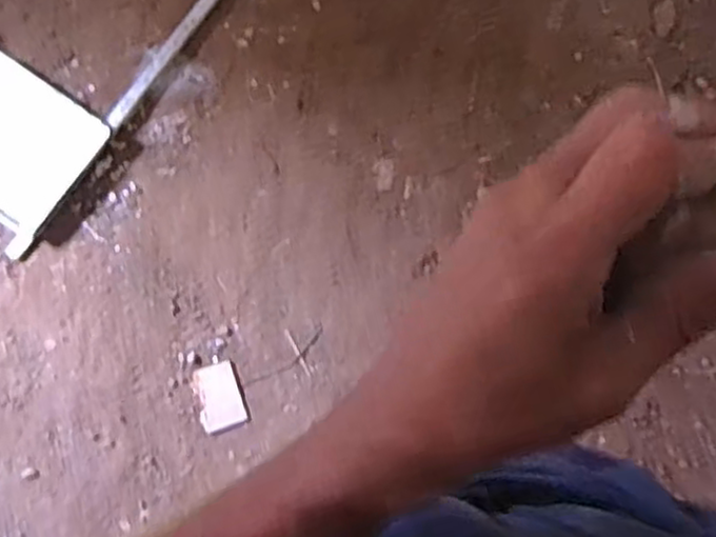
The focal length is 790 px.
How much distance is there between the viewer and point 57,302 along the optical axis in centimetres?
157.5

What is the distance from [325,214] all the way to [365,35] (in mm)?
421

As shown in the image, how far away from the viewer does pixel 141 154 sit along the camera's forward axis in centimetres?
163.6

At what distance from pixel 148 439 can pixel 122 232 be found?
0.42 m

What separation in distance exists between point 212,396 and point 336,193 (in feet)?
1.59

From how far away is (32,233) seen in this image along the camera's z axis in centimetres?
161.3

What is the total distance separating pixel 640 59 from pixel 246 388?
112.2 centimetres

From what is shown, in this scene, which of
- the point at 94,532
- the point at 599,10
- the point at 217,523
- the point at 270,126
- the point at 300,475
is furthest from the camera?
the point at 599,10

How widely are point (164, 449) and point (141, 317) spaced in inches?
10.39

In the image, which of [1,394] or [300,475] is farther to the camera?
[1,394]

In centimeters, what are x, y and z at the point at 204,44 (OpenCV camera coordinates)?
(-33.1, -48.3, 168.8)

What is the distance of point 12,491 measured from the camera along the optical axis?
149.1 centimetres

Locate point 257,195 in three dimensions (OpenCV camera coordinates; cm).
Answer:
(-20.7, -15.0, 161.2)

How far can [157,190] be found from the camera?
161.9cm

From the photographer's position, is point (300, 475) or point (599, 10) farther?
point (599, 10)

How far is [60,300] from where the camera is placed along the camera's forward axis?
62.00 inches

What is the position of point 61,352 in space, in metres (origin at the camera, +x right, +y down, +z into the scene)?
(-0.596, 0.168, 1.561)

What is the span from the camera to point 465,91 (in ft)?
5.71

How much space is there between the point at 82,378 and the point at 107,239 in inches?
11.27

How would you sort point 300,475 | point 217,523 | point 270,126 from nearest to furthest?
point 300,475 → point 217,523 → point 270,126

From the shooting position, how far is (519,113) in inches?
69.49

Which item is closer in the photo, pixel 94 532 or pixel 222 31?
pixel 94 532

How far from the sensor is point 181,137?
1.65 meters
